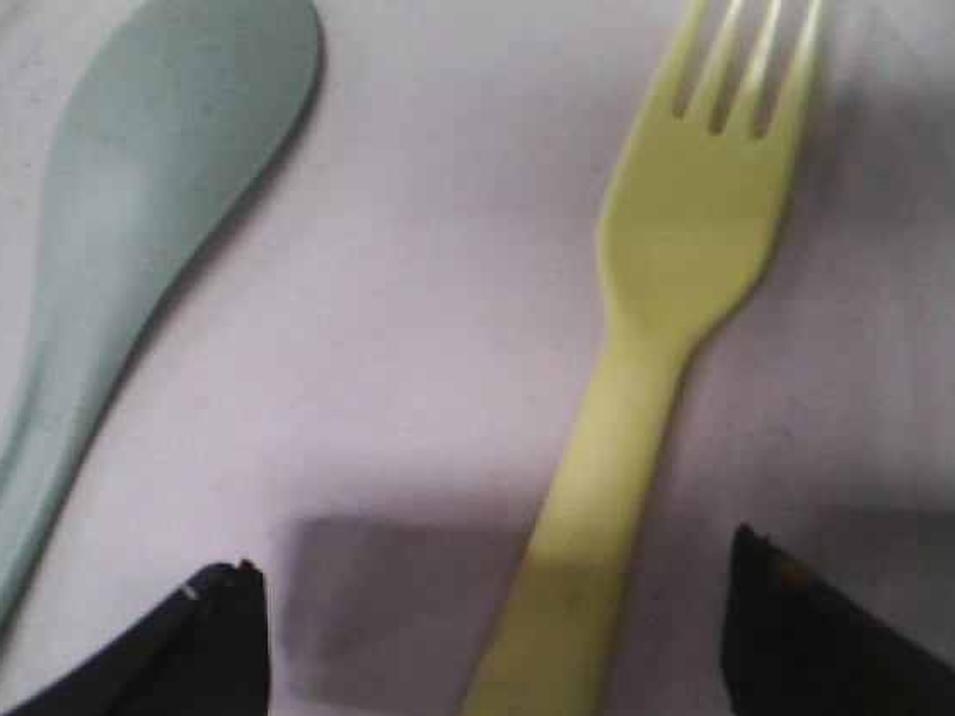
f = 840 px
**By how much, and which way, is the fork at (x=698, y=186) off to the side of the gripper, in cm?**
Should be 3.0 cm to the right.

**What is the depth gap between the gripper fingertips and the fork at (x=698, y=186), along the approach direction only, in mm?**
30 mm or so.

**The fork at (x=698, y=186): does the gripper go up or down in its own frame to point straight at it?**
Shift up.

